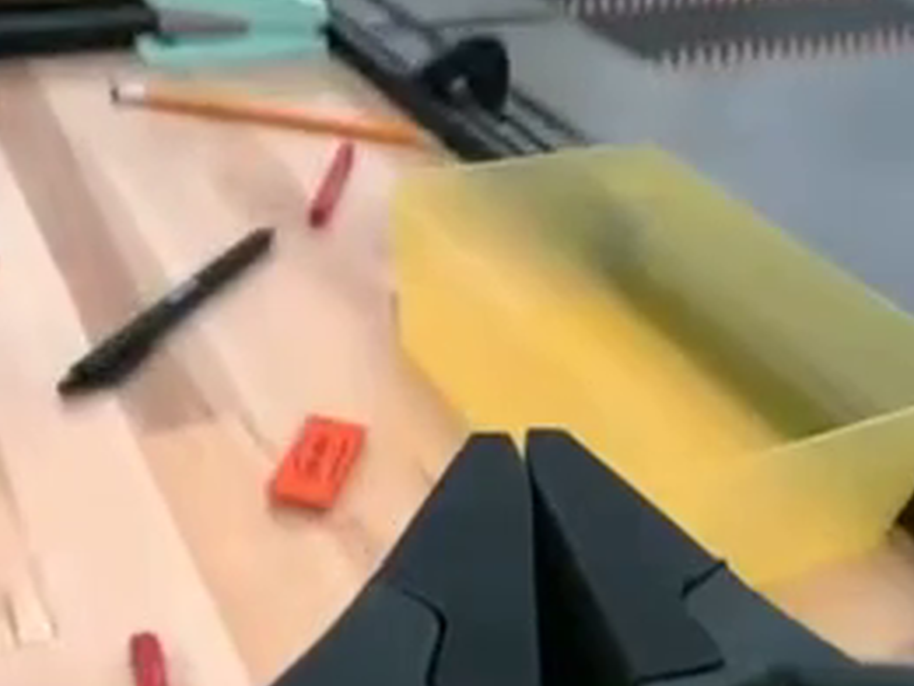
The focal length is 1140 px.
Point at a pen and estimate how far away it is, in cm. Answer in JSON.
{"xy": [117, 355], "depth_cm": 42.9}
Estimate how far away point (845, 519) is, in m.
0.358
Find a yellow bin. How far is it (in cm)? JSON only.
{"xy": [621, 316], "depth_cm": 48.4}
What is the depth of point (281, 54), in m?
0.722
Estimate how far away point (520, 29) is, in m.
3.407
